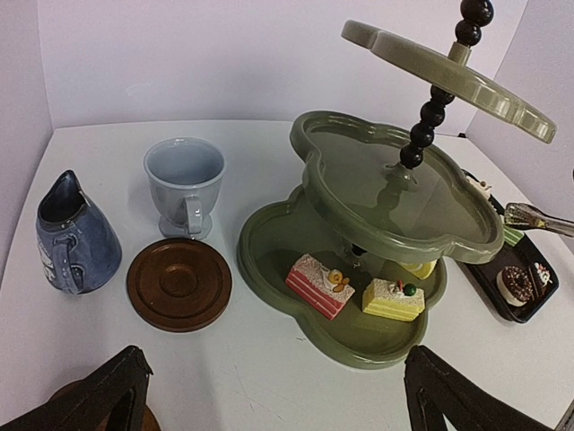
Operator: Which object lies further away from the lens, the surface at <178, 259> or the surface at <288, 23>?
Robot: The surface at <288, 23>.
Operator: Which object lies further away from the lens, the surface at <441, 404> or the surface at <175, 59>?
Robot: The surface at <175, 59>.
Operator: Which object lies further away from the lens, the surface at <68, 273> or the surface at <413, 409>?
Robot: The surface at <68, 273>.
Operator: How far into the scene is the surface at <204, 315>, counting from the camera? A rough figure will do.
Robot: 273 millimetres.
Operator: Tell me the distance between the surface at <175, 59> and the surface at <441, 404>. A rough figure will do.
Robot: 560 millimetres.
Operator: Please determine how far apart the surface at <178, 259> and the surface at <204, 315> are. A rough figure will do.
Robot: 72 millimetres.
